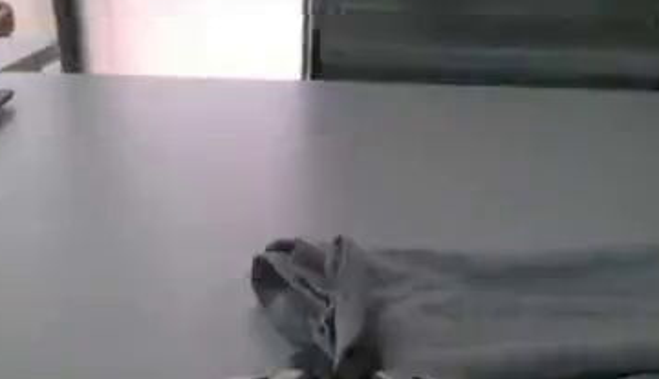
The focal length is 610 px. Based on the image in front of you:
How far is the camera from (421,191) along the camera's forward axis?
0.39 metres

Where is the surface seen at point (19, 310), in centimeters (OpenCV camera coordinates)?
(-13.3, 5.2, 24.9)

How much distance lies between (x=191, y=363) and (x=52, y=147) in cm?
27.7

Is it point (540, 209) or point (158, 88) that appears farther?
point (158, 88)

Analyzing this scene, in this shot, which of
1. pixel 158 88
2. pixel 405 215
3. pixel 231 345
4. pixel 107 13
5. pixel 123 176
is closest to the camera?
pixel 231 345

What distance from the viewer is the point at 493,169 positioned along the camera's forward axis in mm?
434

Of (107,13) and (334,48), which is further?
(107,13)

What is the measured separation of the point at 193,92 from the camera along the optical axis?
594 millimetres

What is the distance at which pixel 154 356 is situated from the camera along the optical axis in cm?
22.7

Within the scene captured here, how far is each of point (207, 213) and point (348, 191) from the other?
9.3 centimetres

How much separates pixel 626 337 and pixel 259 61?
5.266 ft

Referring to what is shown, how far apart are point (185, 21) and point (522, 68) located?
975mm

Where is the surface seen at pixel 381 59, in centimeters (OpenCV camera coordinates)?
(9.9, -24.9, 118.1)

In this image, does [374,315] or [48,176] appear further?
[48,176]

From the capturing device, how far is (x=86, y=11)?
1727mm

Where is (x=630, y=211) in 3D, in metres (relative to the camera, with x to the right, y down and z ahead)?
(0.183, 0.014, 0.378)

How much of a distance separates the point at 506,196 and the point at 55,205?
0.28 meters

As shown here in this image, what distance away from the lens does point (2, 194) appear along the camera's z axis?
35.4 cm

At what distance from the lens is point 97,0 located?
1714 mm

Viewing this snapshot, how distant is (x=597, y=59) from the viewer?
3.929ft

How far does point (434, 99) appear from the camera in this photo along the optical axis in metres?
0.60

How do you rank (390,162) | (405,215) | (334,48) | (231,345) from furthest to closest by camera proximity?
(334,48) > (390,162) > (405,215) > (231,345)

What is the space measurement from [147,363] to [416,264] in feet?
0.44
